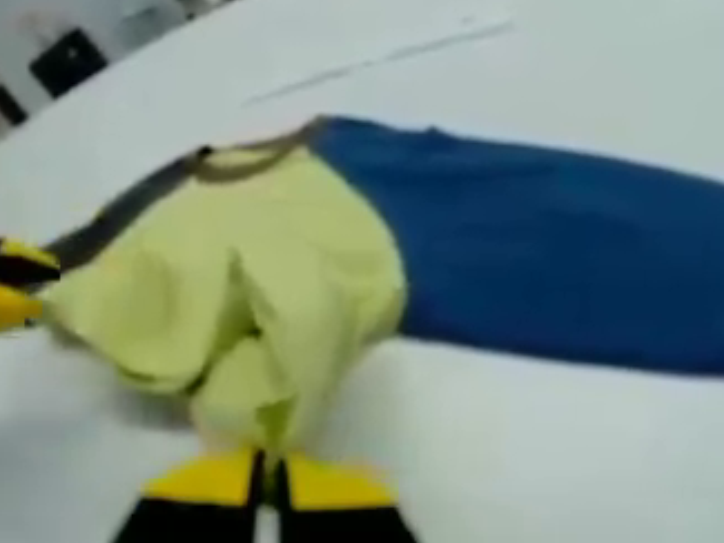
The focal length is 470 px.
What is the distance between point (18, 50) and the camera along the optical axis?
83.24 inches

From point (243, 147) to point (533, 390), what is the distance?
31.9 centimetres

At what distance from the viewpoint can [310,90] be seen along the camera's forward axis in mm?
435

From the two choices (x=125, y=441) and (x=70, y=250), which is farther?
(x=70, y=250)

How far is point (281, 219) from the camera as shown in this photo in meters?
0.306

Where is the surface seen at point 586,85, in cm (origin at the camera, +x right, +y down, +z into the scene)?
(16.6, -12.4, 28.6)

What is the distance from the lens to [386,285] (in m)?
0.227

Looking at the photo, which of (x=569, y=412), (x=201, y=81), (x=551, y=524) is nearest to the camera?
(x=551, y=524)

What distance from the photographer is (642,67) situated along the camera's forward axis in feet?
0.900

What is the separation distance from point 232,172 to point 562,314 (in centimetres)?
28.1

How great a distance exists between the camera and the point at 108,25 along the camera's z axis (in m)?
2.267

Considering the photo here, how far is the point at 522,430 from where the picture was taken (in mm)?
170

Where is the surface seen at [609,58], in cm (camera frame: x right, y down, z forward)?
(19.8, -15.2, 29.6)

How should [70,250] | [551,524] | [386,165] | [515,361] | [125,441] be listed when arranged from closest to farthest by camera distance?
[551,524] → [515,361] → [125,441] → [386,165] → [70,250]

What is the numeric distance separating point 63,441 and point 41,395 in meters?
0.063

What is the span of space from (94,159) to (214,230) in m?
0.389

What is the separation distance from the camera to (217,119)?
478 mm

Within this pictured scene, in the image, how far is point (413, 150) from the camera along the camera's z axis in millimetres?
303

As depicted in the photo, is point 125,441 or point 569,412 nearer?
point 569,412

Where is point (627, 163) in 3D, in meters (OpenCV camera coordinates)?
(0.153, -0.055, 0.229)

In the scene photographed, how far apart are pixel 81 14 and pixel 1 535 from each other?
2935 millimetres

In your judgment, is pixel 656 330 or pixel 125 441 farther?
pixel 125 441

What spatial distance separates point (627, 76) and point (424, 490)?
0.293 metres
